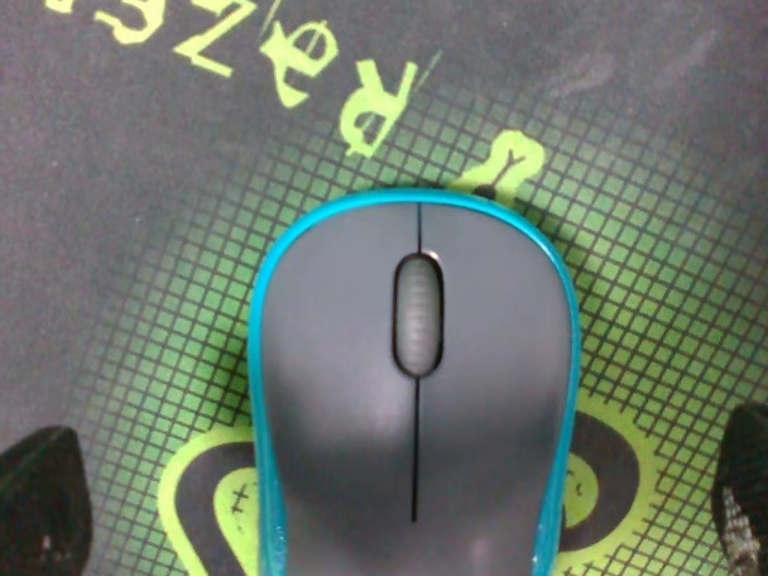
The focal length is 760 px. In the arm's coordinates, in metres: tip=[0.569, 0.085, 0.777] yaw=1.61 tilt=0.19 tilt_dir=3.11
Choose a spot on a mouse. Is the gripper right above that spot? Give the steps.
Mouse: at (416, 322)
Spot straight below the gripper: (390, 466)
Gap right in the image ≈ 0.005 m
Gap up in the image ≈ 0.023 m
Image right, in the arm's axes = (cos(yaw), sin(yaw)) = (cos(1.61), sin(1.61)) = (-0.039, 0.999)
Image up, in the arm's axes = (-sin(yaw), cos(yaw)) = (-0.999, -0.039)
Move = gap right × image right + gap up × image up = 0.005 × (-0.039, 0.999) + 0.023 × (-0.999, -0.039) = (-0.023, 0.004) m
New position = tip + move = (0.569, 0.085) + (-0.023, 0.004) = (0.546, 0.089) m
Length of the move = √((-0.023)² + 0.004²) = 0.023 m
Lined up (within 0.02 m)? 0.023 ≥ 0.02, so no
